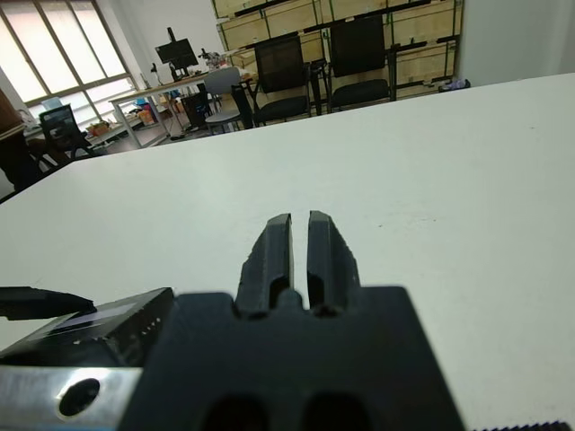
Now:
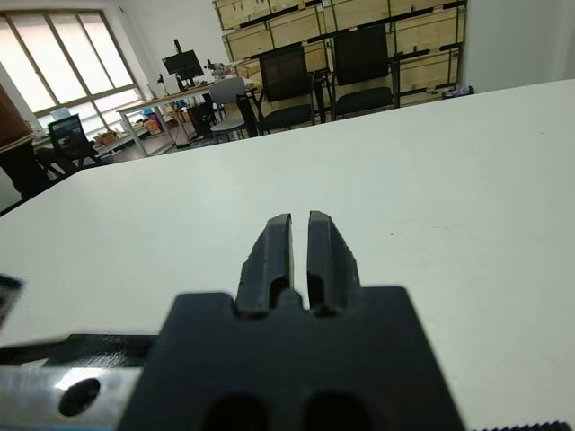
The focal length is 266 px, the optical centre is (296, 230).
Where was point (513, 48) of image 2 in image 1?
[510, 42]
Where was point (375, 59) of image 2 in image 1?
[371, 51]
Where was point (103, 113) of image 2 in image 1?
[96, 103]
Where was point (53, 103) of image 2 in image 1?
[44, 93]
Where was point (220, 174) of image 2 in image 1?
[215, 166]
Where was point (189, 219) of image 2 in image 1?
[184, 211]
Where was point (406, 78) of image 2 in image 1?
[403, 70]
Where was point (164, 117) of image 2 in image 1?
[158, 107]
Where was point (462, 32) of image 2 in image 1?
[459, 25]
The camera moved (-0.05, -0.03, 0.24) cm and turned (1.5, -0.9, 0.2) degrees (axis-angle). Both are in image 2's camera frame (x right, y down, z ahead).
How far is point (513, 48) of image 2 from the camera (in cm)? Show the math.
Match in image 1: (510, 42)
Lens distortion: too large to triangulate
Depth ≈ 186.4 cm
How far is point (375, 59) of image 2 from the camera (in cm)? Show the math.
Match in image 1: (371, 51)
Lens distortion: small
Corrected for the turn = (371, 51) rotated by (-1.5, 0.9, -0.2) degrees = (374, 60)
Disparity in x = 374 − 375 = -1 px, too small to triangulate
Depth ≈ 213.5 cm
